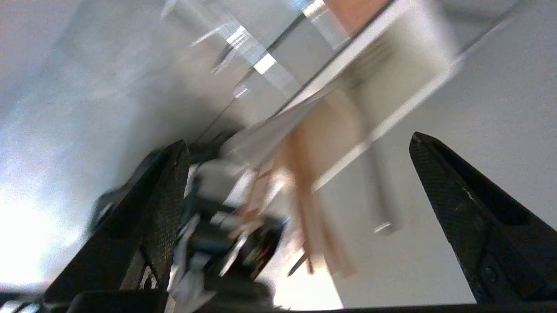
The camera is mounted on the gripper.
Estimate depth: point x=48, y=130. Reply in plain English.
Answer:
Around 74.5 centimetres.
How far away from the viewer does point x=326, y=76 sit? Reply in plain English.
Answer:
Close to 21.1 centimetres.
Straight-line distance, point x=326, y=76 to point x=62, y=120? Reply in plain English.
Answer:
Best guess: 80.6 centimetres.
If I'm looking through this camera, how far away is point x=171, y=109? Reply in plain English.
Answer:
Somewhere near 78.3 centimetres.
